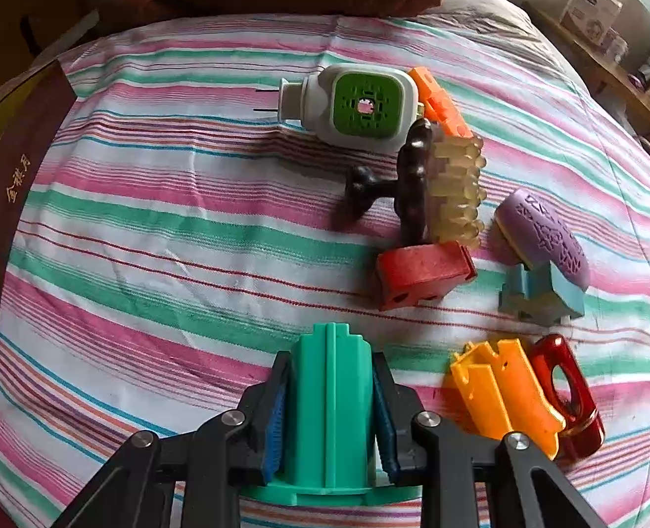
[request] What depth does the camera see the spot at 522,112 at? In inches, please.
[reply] 8.7 inches
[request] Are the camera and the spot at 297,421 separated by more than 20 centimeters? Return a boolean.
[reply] false
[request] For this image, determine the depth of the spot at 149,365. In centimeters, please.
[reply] 11.5 centimeters
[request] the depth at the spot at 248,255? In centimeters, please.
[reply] 14.2 centimeters
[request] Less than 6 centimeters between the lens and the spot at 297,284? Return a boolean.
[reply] false
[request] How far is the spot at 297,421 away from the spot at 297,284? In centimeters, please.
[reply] 6.5 centimeters
